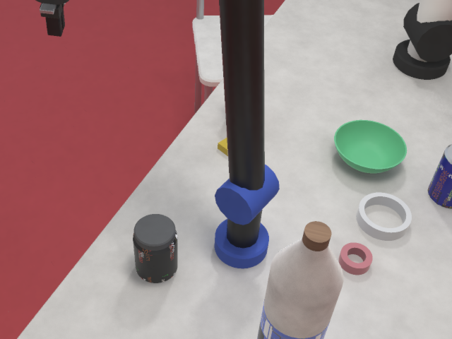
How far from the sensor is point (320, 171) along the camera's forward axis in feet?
3.722

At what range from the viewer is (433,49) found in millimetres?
1326

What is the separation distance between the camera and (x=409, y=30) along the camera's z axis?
135.1 cm

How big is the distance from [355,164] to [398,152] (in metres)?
0.115

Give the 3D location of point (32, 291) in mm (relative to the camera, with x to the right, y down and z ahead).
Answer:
(-616, 389, 1814)

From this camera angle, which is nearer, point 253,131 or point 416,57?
point 253,131

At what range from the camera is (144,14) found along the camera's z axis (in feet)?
9.954

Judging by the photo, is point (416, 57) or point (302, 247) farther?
point (416, 57)

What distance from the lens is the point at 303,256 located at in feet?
2.091

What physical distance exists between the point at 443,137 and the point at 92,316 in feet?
2.681

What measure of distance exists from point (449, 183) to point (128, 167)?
4.684 feet

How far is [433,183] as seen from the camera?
42.37 inches

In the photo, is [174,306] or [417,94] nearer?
[174,306]

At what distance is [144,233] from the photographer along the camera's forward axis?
34.37 inches

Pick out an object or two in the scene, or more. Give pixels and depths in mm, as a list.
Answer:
- bottle [301, 287]: 646 mm
- bowl [369, 146]: 1188 mm

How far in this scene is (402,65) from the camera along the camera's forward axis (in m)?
1.378

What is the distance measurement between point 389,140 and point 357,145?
2.61 inches

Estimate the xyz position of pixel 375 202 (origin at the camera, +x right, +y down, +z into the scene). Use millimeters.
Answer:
(282, 62, 1074)
